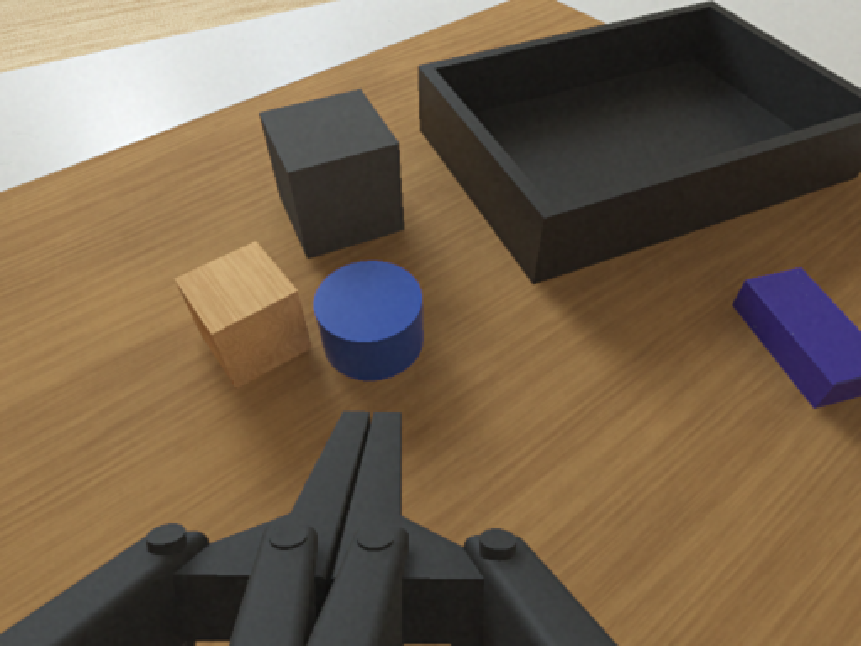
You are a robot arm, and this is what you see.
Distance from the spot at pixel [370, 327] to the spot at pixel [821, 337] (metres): 0.173
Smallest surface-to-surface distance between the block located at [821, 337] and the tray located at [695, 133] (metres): 0.046
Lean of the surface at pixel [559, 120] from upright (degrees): 90
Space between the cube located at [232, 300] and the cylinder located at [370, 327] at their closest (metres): 0.005
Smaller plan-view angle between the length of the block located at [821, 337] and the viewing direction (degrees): 15
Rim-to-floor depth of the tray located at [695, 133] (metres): 0.033
